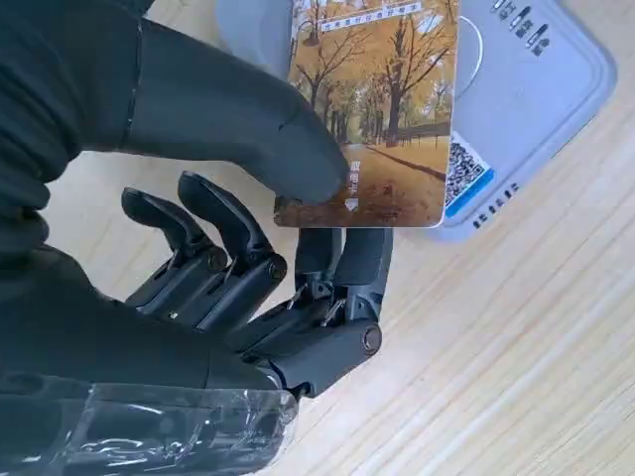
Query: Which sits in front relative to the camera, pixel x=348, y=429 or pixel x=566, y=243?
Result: pixel x=566, y=243
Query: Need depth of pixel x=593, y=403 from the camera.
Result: 187 mm
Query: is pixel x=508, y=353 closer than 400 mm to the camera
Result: yes
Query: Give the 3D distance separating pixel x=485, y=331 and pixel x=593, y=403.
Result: 62 mm
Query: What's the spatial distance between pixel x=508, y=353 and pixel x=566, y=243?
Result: 54 mm
